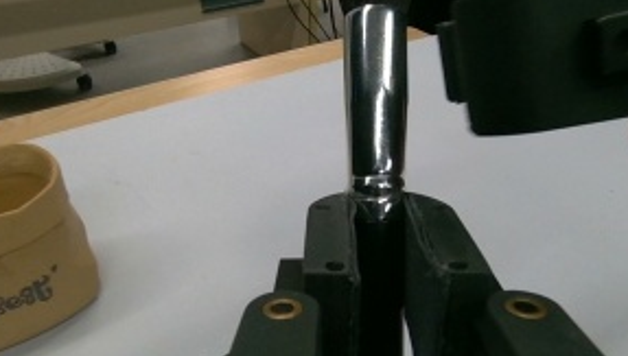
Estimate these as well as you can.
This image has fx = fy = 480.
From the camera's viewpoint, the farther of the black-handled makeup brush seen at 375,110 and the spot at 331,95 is the spot at 331,95.
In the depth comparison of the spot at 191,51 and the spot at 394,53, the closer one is the spot at 394,53.
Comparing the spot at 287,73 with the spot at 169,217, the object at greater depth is the spot at 287,73.
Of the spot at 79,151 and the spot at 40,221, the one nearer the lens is the spot at 40,221.
